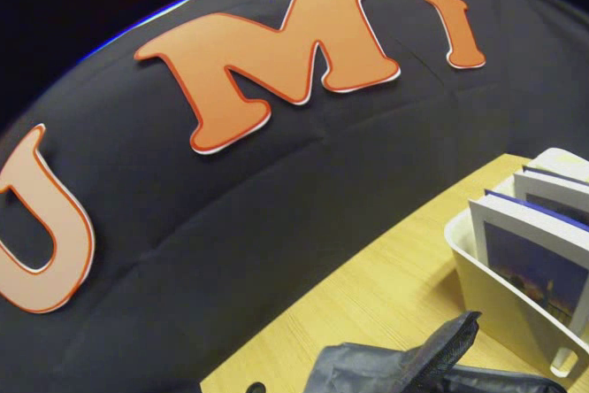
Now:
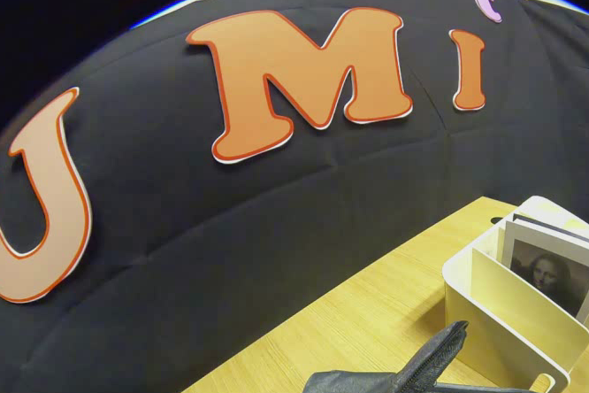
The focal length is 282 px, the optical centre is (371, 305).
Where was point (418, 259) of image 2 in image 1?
[438, 223]
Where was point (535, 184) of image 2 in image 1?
[558, 137]
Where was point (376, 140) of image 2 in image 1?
[367, 106]
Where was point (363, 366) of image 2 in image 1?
[379, 337]
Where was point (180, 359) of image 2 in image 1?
[204, 343]
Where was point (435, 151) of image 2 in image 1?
[439, 110]
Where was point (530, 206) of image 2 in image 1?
[546, 158]
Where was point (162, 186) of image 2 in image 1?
[151, 186]
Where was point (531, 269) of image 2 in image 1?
hidden
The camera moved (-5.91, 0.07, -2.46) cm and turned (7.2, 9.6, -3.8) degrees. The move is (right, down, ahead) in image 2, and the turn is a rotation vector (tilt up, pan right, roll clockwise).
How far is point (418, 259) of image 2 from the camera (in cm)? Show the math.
In image 1: (438, 223)
Lens distortion: too large to triangulate
Depth by eye ~ 69.2 cm
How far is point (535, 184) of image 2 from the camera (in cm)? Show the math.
In image 1: (558, 137)
Lens distortion: too large to triangulate
Depth by eye ~ 76.4 cm
